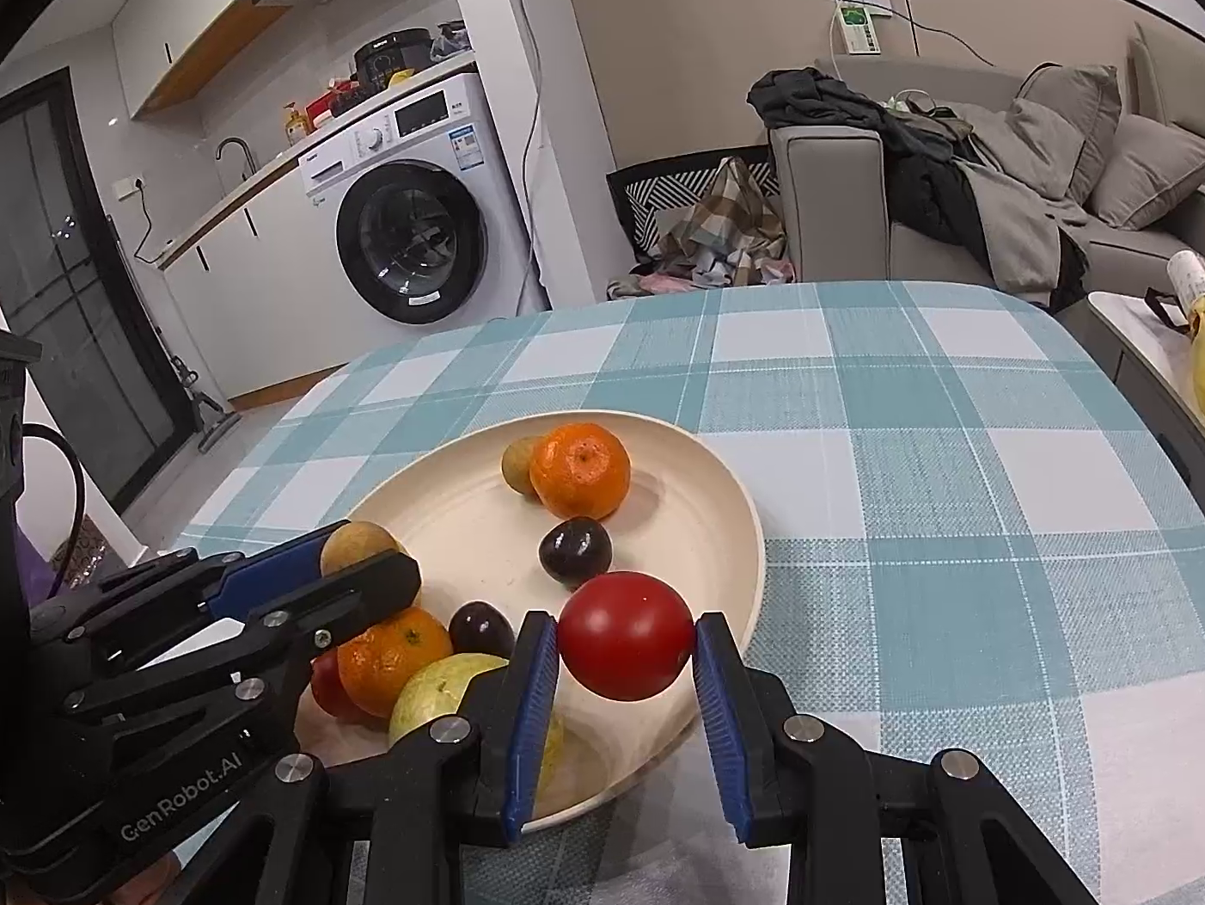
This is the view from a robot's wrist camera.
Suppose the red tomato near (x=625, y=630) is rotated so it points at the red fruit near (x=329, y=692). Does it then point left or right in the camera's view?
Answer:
left
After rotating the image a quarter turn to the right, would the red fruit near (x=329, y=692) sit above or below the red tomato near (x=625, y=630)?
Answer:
above
